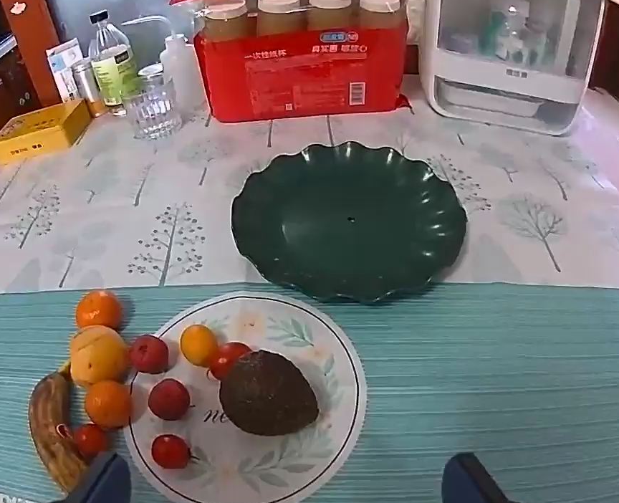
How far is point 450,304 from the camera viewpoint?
390 mm

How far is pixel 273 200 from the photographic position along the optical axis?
1.571ft

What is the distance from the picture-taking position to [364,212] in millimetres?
468

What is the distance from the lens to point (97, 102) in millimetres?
704

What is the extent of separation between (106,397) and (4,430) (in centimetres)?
13.5

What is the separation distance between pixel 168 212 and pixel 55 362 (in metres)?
0.219

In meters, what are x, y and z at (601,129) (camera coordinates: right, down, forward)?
(0.525, -0.248, 0.648)

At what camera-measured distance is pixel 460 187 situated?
510mm

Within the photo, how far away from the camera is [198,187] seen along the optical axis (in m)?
0.529

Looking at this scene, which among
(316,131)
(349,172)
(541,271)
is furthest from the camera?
(316,131)

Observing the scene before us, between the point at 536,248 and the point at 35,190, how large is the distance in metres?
0.682

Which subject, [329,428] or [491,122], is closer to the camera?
[329,428]

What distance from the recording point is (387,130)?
0.605 m

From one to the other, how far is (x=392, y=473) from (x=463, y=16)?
22.31 inches

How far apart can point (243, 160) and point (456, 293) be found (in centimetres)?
31.8

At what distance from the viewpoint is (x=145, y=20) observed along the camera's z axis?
0.591 m

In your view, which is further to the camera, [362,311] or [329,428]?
[362,311]

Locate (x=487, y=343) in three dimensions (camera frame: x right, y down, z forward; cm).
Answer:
(15.8, 7.6, 35.8)

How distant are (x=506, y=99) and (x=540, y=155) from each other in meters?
0.099

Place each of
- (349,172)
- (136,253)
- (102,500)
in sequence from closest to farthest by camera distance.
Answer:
1. (102,500)
2. (136,253)
3. (349,172)

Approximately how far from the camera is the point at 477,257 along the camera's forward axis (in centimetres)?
42.9

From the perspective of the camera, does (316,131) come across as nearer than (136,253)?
No

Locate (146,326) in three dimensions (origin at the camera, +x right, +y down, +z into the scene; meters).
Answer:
(-0.153, 0.067, 0.386)
